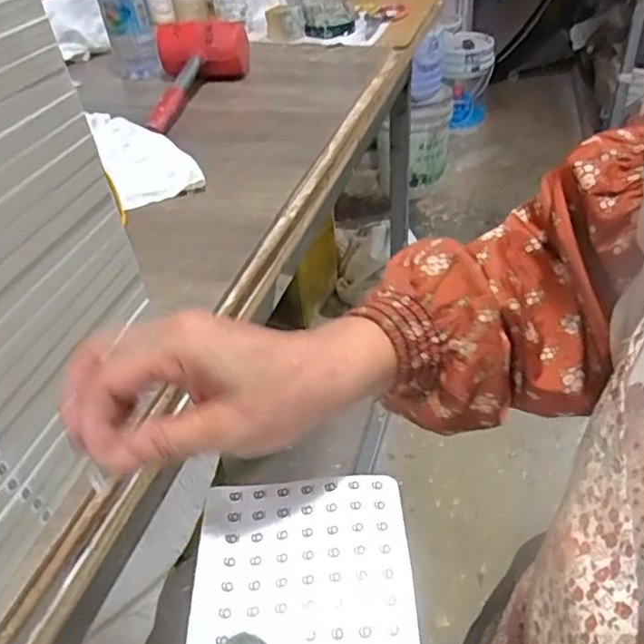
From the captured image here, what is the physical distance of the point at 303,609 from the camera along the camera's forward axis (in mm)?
257

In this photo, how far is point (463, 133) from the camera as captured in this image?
108.13 inches

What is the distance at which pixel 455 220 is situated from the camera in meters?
2.271

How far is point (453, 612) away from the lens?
1110 mm

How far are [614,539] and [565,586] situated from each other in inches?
0.98

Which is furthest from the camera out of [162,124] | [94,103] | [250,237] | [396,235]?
[396,235]

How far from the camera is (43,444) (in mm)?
345

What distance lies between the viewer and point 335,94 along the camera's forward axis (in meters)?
0.891

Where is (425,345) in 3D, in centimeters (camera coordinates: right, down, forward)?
(5.1, 1.2, 29.0)

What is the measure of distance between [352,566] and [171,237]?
418 millimetres

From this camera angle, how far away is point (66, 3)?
105.0 cm

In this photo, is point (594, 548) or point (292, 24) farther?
point (292, 24)

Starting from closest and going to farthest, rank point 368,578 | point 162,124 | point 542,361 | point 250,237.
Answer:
point 368,578
point 542,361
point 250,237
point 162,124

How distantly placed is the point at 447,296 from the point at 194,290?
0.296m

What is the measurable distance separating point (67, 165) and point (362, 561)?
0.861 ft

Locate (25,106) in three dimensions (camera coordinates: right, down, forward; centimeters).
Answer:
(-14.4, -10.5, 31.6)

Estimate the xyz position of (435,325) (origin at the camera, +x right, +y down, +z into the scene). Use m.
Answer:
(0.056, 0.002, 0.291)

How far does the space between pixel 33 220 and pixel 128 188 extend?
35.4 centimetres

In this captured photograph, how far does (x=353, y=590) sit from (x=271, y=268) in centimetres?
38.5

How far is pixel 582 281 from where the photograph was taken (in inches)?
11.79

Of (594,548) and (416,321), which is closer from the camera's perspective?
(594,548)

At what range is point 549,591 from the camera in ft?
0.698

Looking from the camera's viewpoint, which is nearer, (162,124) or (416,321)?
(416,321)
